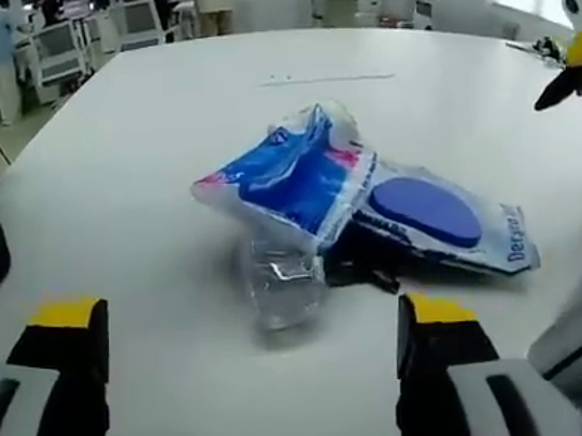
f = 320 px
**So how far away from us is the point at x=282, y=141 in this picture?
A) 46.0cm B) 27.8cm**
B)

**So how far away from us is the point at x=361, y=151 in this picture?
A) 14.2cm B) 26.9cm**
B)

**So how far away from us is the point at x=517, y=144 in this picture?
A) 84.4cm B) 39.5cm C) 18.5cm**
B)

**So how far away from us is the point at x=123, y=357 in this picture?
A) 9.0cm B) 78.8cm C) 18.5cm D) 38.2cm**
C)

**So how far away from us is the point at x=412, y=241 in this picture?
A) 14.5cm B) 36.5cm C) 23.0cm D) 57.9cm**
C)

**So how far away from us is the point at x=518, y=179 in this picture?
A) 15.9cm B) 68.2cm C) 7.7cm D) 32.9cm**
D)

